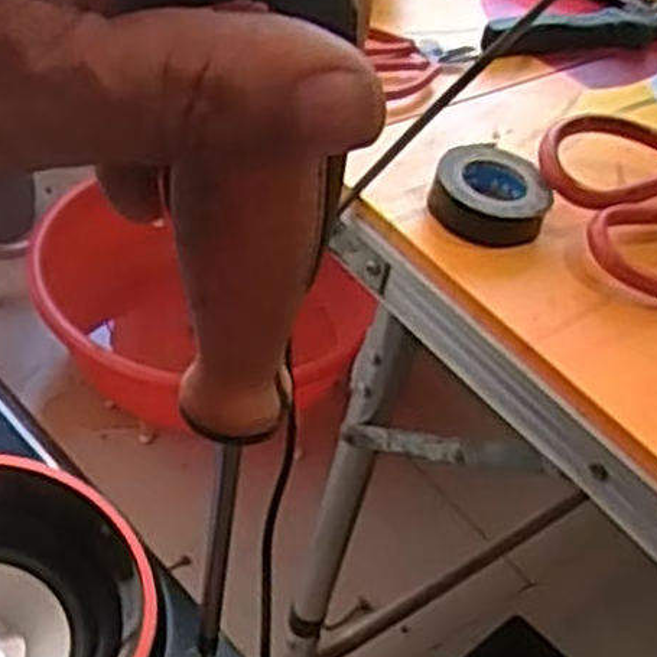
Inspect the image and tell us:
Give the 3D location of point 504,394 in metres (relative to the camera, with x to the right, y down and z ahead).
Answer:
(0.076, 0.029, 0.455)

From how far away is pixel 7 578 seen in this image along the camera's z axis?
327 mm

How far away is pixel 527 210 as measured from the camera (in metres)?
0.47

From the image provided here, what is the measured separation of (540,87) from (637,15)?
4.18 inches

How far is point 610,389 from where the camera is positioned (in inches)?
16.65

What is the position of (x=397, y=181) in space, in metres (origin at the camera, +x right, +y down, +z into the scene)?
(0.032, -0.069, 0.496)

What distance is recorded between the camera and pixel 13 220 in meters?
1.25

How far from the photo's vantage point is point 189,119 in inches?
6.54

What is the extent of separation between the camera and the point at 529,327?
0.44m

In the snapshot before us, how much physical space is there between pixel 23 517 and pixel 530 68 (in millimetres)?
396

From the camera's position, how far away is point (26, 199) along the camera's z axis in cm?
125.2

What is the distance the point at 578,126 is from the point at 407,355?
0.474 ft

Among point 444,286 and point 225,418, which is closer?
point 225,418

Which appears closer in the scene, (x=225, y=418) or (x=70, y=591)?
(x=225, y=418)

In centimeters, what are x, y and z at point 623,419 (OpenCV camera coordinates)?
(11.4, 3.5, 41.3)

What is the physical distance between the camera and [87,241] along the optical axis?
115.7cm

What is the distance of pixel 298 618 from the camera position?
748 millimetres

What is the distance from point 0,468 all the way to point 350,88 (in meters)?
0.21

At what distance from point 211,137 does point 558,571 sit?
2.912 ft

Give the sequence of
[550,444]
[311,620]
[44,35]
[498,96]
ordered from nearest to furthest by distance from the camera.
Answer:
[44,35] < [550,444] < [498,96] < [311,620]

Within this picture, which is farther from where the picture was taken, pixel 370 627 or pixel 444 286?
pixel 370 627

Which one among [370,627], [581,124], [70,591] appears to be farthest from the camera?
[370,627]

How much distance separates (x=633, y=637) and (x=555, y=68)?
1.817 feet
